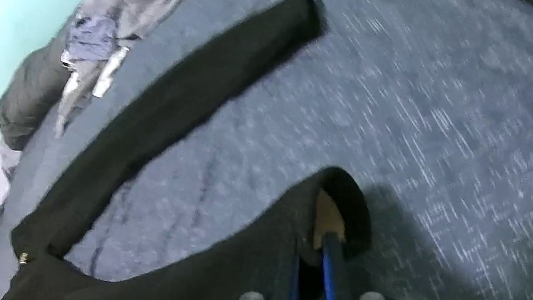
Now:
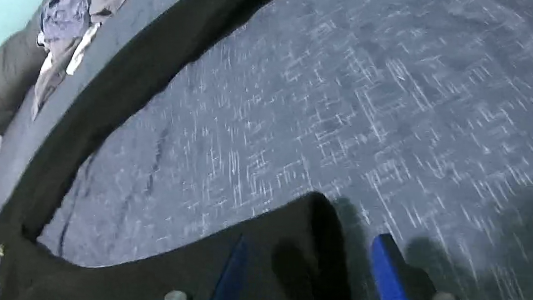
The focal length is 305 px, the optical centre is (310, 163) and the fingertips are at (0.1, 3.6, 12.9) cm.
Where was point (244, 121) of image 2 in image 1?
[297, 161]
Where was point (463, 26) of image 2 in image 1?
[500, 79]
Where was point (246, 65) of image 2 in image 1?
[294, 106]
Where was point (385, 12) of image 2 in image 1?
[427, 61]
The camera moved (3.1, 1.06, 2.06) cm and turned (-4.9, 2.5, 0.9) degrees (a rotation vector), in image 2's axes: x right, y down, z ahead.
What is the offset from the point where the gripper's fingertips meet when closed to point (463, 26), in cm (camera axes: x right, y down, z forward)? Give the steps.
Match in image 1: (500, 79)
Lens distortion: too large to triangulate
Depth ≈ 17.7 cm
Right of the camera ≈ 10.7 cm
Down from the camera ≈ -9.5 cm
Offset = (right, down, depth) - fingertips = (10.7, -9.5, 17.7) - (0.1, 3.6, 12.9) = (10.6, -13.1, 4.8) cm
Would closing now pinch that exact spot? no
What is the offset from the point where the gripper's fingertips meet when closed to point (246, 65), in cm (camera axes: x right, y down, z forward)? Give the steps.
Match in image 1: (294, 106)
Lens distortion: too large to triangulate
Depth ≈ 27.3 cm
Right of the camera ≈ -6.0 cm
Down from the camera ≈ -9.2 cm
Offset = (right, down, depth) - fingertips = (-6.0, -9.2, 27.3) - (0.1, 3.6, 12.9) = (-6.1, -12.8, 14.4) cm
Would closing now pinch that exact spot? no
